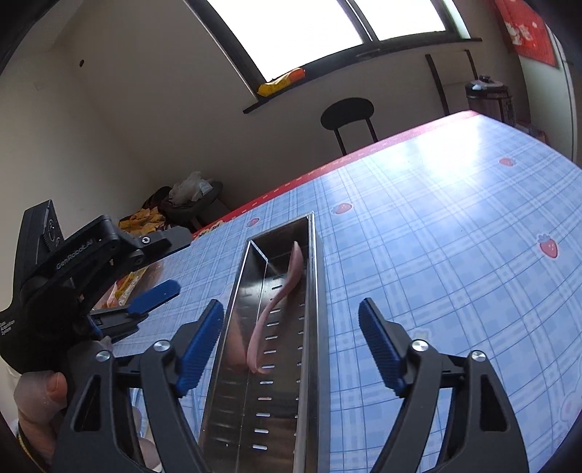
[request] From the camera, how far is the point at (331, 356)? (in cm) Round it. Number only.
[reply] 17
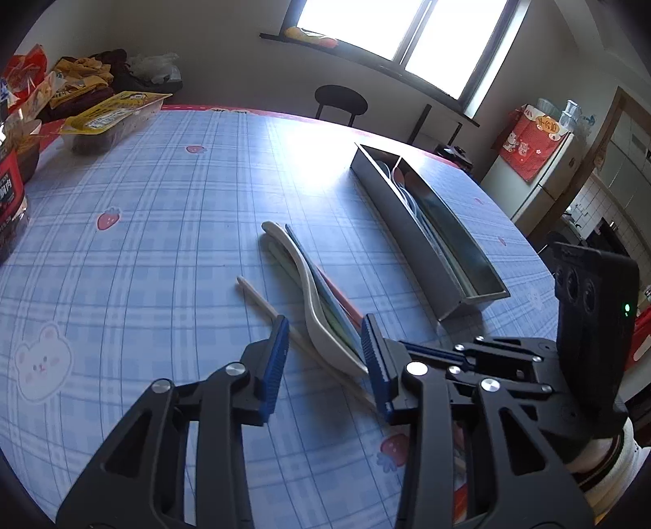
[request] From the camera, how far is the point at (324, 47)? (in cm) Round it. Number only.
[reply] 86
